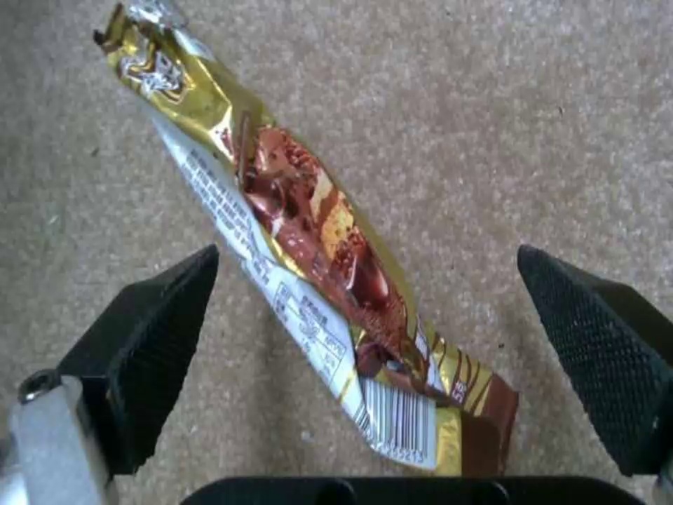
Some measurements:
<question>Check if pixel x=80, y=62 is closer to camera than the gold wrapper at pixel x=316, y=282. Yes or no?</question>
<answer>No</answer>
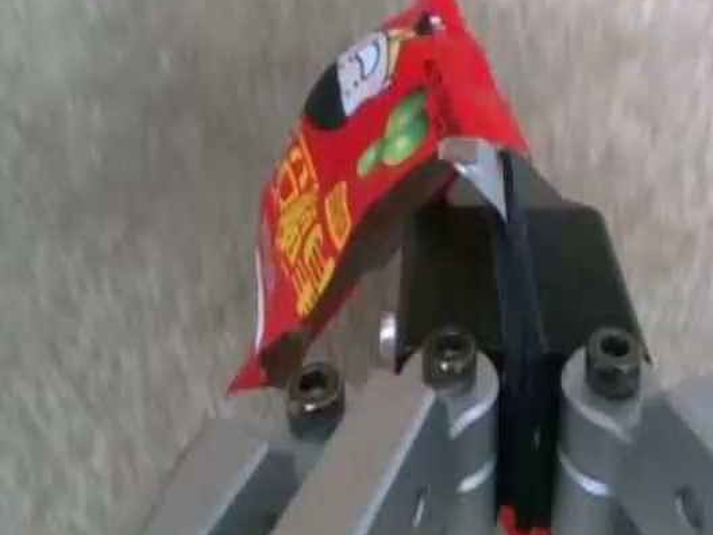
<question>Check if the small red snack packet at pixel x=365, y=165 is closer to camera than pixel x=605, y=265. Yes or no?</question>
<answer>No</answer>
